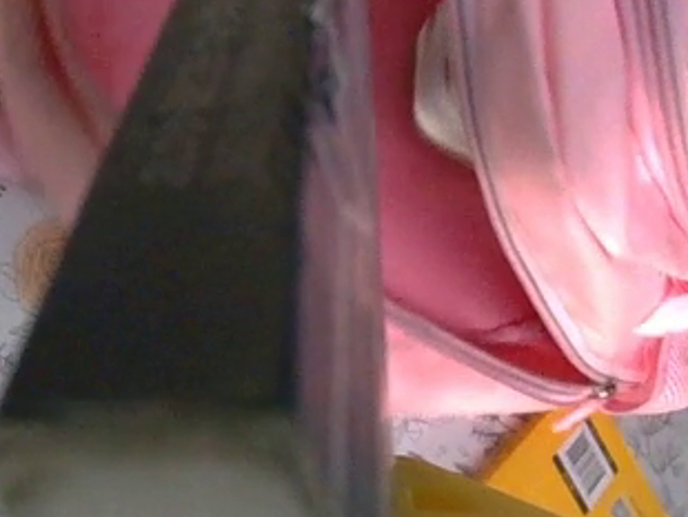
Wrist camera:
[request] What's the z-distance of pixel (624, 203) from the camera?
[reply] 26.0 centimeters.
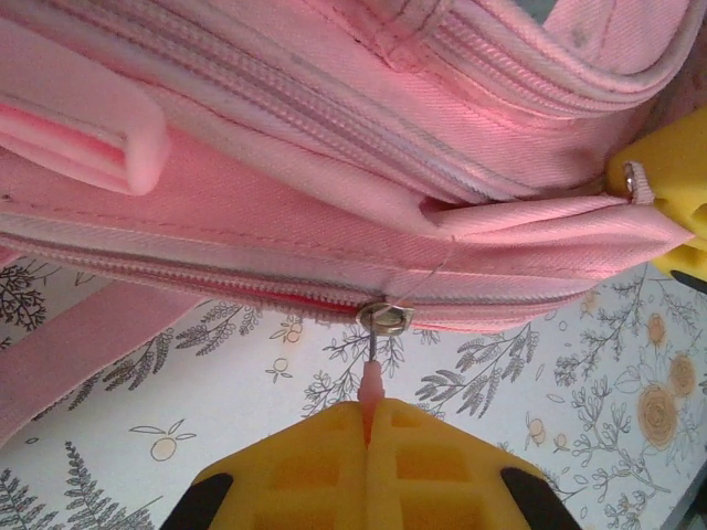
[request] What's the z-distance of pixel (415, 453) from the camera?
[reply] 7.1 centimeters.
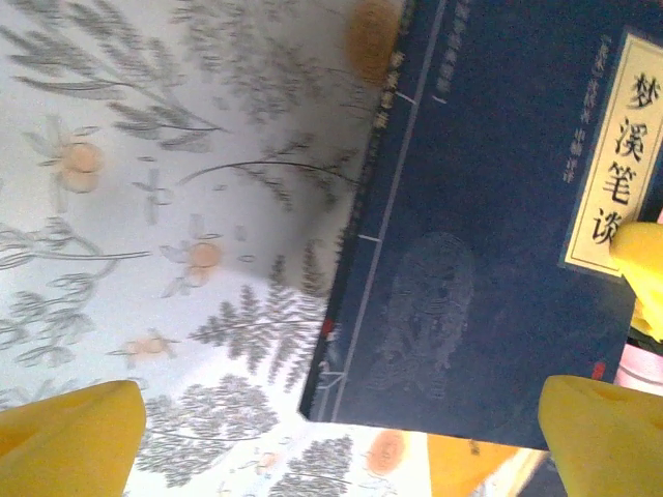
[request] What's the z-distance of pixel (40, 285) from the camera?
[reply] 14.2 centimeters.
